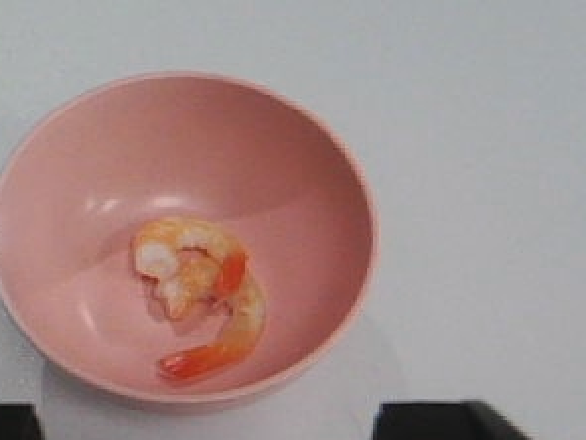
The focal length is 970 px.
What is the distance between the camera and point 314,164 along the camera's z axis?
1.199 feet

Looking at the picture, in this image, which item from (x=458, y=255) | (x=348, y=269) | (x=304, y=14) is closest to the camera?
(x=348, y=269)

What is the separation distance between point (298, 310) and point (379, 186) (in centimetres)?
9.1

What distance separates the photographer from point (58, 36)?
45.0 centimetres

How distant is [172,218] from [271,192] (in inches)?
1.60

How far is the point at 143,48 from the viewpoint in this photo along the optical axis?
1.482 feet

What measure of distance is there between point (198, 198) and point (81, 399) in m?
0.091

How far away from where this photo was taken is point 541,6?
1.623ft

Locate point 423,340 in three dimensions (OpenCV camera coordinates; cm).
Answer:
(5.0, 4.6, 38.4)

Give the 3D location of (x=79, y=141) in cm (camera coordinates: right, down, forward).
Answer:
(-8.0, -3.0, 35.8)

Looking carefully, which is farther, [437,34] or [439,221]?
[437,34]

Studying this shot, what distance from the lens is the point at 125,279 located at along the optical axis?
1.202 ft

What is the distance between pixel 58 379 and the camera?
14.06 inches

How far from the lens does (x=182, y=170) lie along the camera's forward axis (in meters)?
0.382

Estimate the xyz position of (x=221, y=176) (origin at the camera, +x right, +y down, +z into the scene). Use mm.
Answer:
(-28, -17, 382)

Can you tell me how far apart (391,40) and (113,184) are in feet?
0.551

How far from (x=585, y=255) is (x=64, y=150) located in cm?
21.6

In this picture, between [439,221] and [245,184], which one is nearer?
[245,184]

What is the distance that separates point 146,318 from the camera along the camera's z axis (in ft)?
1.182

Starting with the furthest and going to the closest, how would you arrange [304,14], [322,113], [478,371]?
[304,14], [322,113], [478,371]

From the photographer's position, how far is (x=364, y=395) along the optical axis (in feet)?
1.208

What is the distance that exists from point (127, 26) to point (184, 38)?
1.12 inches

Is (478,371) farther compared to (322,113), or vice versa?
(322,113)
